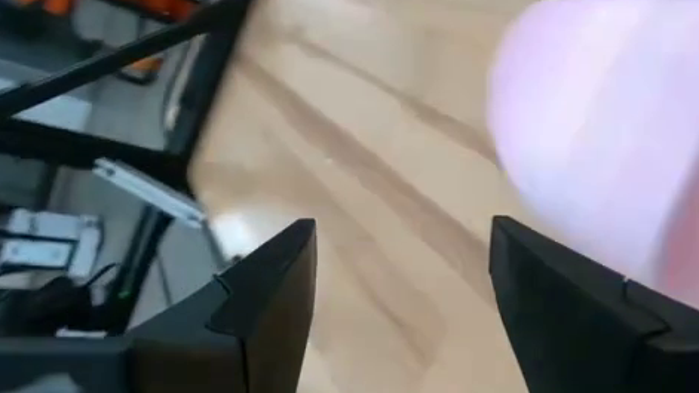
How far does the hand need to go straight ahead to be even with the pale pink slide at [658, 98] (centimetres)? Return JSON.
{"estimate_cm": 4.7}

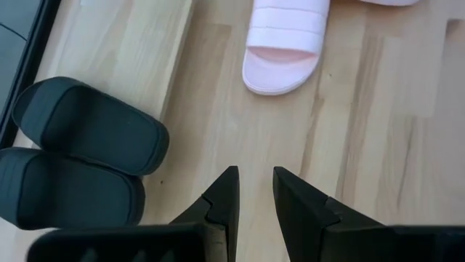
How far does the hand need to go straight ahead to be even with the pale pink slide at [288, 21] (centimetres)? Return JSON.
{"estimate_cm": 22.6}

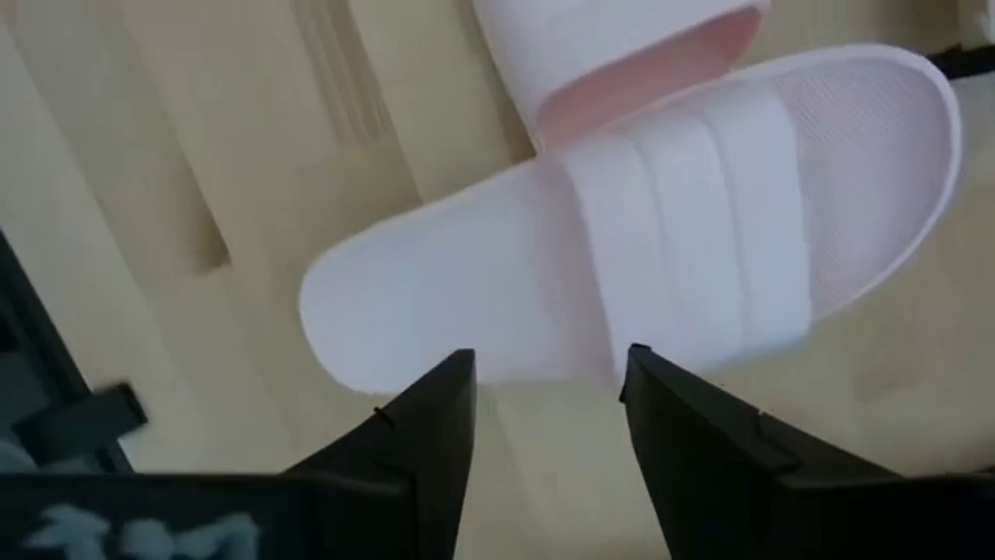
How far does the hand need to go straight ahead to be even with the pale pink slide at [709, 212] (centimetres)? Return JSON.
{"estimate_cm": 6.2}

